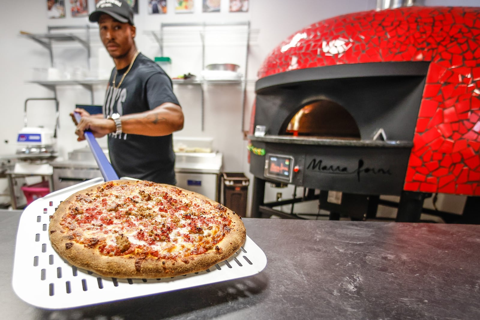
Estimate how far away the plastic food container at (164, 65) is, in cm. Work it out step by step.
Opposite edges: (154, 57), (170, 74)
Real span ≈ 30.6 cm
Apparent span = sqrt((170 - 154)^2 + (74 - 57)^2) = 23 px
Focal length ≈ 210 px
Depth = focal length * real span / apparent span = 210 * 30.6 / 23 = 279.4 cm
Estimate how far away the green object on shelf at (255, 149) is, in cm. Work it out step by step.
Opposite edges: (247, 147), (265, 153)
Real span ≈ 15.8 cm
Apparent span = sqrt((265 - 247)^2 + (153 - 147)^2) = 19 px
Depth = focal length * real span / apparent span = 210 * 15.8 / 19 = 174.6 cm
